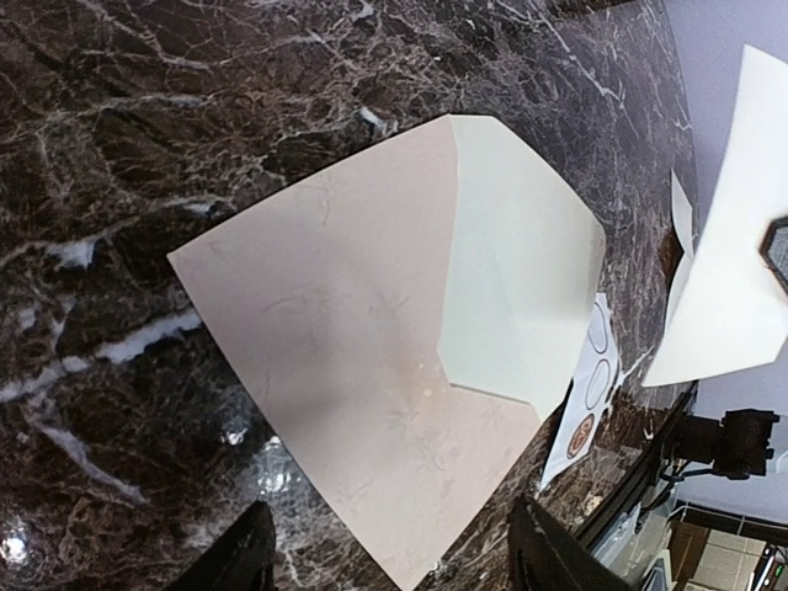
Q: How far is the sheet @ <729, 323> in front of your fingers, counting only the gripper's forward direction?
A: That'd be 0.062 metres.
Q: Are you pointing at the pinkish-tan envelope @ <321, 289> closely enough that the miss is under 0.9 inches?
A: no
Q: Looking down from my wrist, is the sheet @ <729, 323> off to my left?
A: no
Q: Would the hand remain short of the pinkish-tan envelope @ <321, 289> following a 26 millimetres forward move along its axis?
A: yes
